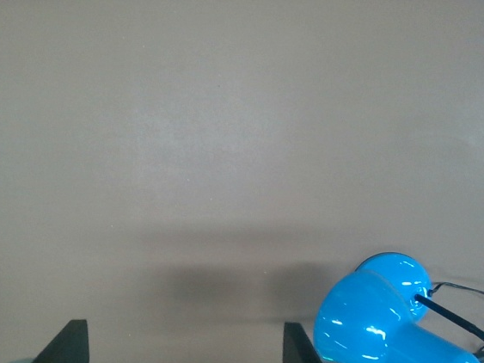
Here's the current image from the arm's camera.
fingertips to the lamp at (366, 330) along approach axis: 15.7cm
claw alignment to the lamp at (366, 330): right 16.8cm, down 8.2cm
